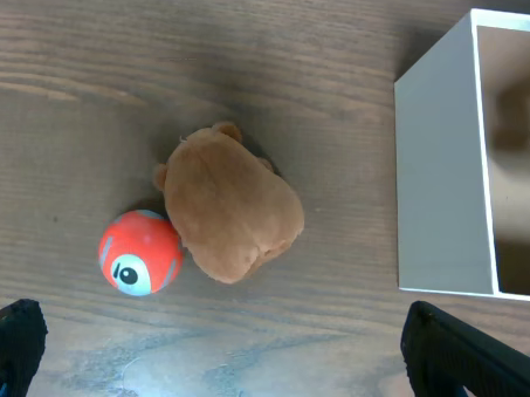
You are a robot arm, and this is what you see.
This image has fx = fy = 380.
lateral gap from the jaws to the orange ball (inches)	left 1.9
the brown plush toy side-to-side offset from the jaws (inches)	right 0.4
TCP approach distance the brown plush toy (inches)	5.0
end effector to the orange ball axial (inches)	5.1
